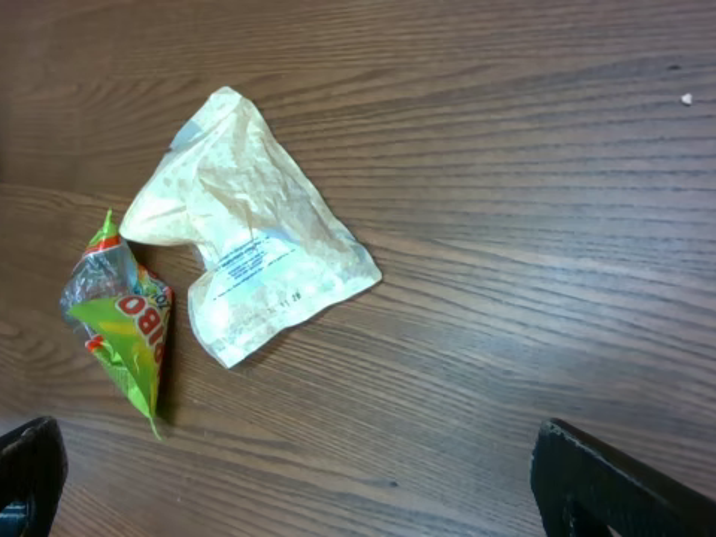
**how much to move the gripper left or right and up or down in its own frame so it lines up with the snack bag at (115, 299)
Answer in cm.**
Left: 14.7 centimeters, down: 11.5 centimeters

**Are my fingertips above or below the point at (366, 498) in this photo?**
Above

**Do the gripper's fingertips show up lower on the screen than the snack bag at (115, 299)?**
Yes

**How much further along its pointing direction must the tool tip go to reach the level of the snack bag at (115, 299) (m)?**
Around 0.271 meters

